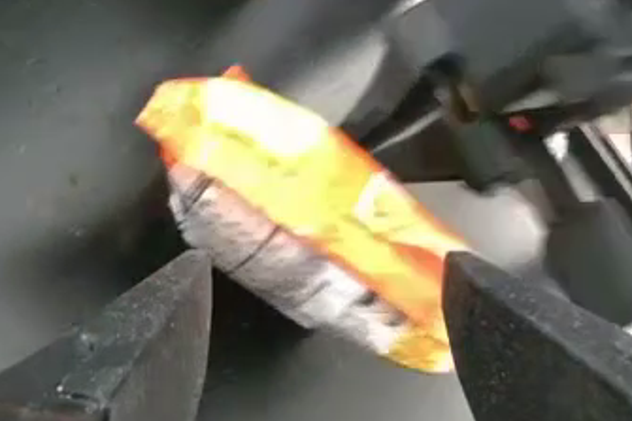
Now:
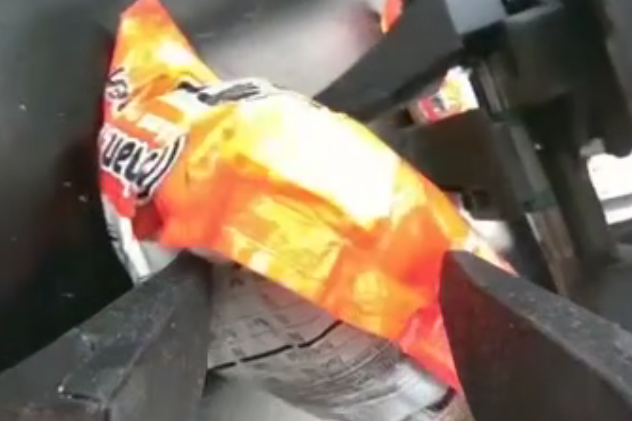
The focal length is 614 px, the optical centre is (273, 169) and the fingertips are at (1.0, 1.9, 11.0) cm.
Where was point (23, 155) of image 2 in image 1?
[132, 179]
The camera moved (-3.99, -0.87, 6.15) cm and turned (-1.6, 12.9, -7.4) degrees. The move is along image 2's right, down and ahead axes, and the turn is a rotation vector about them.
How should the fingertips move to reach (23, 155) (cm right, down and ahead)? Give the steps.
In image 1: (132, 179)
Lens distortion: small
Corrected for the turn = (132, 179) rotated by (1.6, -12.9, 7.4) degrees = (-23, 133)
Parallax in x = -23 - 23 = -46 px
Pixels from centre = -23 - 273 = -296 px
Depth = (focal length × move right - pixels from centre × move ahead) / parallax = (614 × (-3.99) - (-296) × 6.15) / (-46) = (-2449.86 - (-1820.4)) / (-46) = -629.46 / (-46) = 13.7 cm
Right of the camera = (x - centre x) × depth / focal length = (23 - 273) × 13.7 / 614 = -5.6 cm
Down from the camera = (y - centre y) × depth / focal length = (155 - 169) × 13.7 / 614 = -0.3 cm
From the fingertips = (right, down, depth) - fingertips = (-5.6, -0.3, 13.7) - (1.0, 1.9, 11.0) = (-6.6, -2.2, 2.7) cm
Between the fingers? no
